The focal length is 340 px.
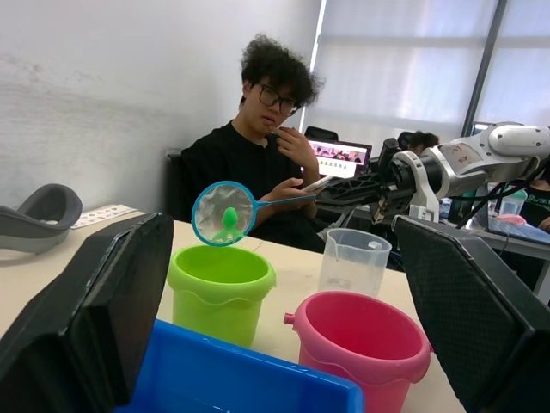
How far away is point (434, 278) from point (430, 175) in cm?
31.6

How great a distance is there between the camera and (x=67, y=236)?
0.56 metres

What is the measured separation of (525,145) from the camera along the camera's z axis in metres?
0.35

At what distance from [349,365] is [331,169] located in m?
1.26

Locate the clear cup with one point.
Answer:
[354,262]

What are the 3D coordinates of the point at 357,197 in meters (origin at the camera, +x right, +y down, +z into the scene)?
(0.092, -0.009, 0.375)

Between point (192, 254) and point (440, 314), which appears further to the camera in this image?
point (192, 254)

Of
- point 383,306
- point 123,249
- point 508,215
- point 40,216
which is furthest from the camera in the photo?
point 508,215

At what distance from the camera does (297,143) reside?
873mm

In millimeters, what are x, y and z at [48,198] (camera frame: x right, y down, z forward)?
(-372, -12, 549)

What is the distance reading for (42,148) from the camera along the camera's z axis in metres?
0.57

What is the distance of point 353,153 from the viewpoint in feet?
4.60

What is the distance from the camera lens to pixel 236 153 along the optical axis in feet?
2.99

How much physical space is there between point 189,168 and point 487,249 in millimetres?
885

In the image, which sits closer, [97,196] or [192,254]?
[192,254]

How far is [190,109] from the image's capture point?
0.98 metres

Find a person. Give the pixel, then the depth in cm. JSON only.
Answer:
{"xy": [259, 155], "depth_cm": 94.2}

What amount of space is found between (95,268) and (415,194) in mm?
348

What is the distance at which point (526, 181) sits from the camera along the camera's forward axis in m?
0.37
